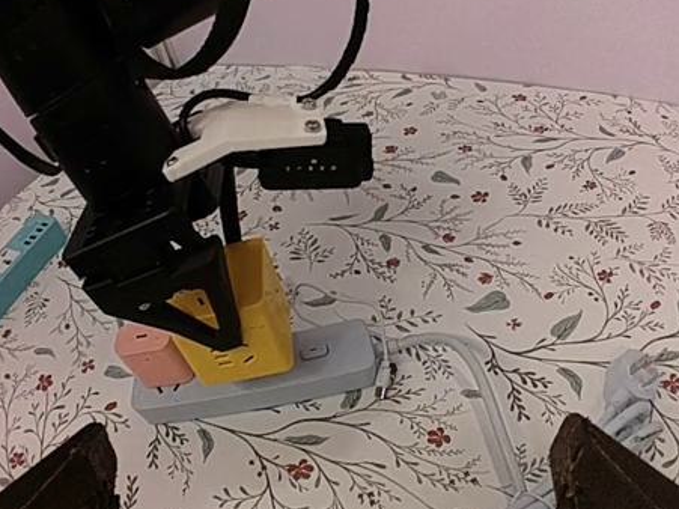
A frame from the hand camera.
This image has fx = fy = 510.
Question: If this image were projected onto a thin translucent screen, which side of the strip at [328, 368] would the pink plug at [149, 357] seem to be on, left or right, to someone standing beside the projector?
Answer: left

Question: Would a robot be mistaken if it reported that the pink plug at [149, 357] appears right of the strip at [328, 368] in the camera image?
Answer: yes

